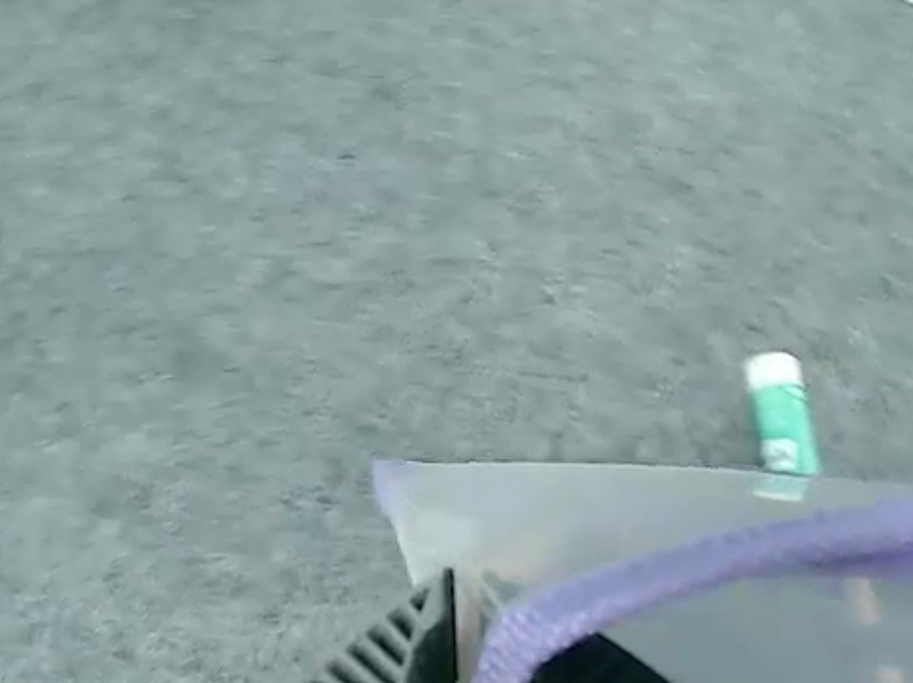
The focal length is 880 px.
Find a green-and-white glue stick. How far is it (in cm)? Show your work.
Pixel: (775, 376)
Edge pixels: (756, 420), (809, 410)
Size in pixels = √((809 − 756)² + (420 − 410)²) = 54 px
Physical size ≈ 2.0 cm
Distance from the camera = focal length × physical size / size in pixels = 880 × 2.0 / 54 = 32.6 cm
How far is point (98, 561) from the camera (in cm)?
27.9
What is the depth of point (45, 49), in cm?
35.1
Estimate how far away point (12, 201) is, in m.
0.322
